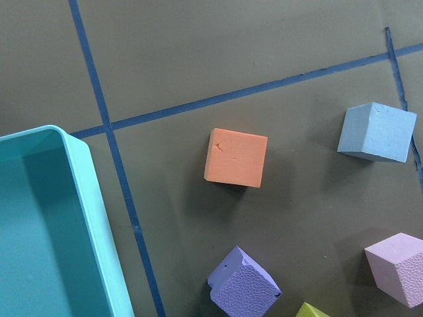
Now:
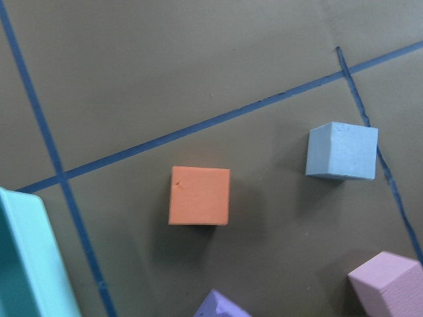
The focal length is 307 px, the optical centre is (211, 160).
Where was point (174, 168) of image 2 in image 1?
[215, 130]
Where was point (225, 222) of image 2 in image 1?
[258, 186]
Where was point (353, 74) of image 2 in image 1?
[398, 57]
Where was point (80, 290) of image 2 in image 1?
[117, 232]
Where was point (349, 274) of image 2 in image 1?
[366, 249]
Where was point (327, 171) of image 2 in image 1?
[360, 149]
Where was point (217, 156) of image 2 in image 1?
[254, 124]
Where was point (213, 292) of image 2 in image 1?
[238, 247]
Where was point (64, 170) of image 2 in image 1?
[110, 120]
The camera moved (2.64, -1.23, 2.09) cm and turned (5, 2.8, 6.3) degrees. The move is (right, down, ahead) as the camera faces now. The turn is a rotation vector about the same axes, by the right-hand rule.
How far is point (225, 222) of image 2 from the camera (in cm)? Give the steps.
Match in image 1: (258, 186)
Lens distortion: small
Corrected for the turn = (258, 186) rotated by (-5, -2.8, -6.3) degrees = (247, 208)
Parallax in x = 247 - 225 = 22 px
Pixels from centre = 247 - 211 = 36 px
Depth = (focal length * move right - pixels from centre * move ahead) / parallax = (307 * 2.64 - 36 * 2.09) / 22 = (810.48 - 75.24) / 22 = 735.24 / 22 = 33.4 cm
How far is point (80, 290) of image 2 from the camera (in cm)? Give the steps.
Match in image 1: (117, 232)
Lens distortion: small
Corrected for the turn = (117, 232) rotated by (-5, -2.8, -6.3) degrees = (108, 274)
Parallax in x = 108 - 80 = 28 px
Pixels from centre = 108 - 211 = -103 px
Depth = (focal length * move right - pixels from centre * move ahead) / parallax = (307 * 2.64 - (-103) * 2.09) / 28 = (810.48 - (-215.27)) / 28 = 1025.75 / 28 = 36.6 cm
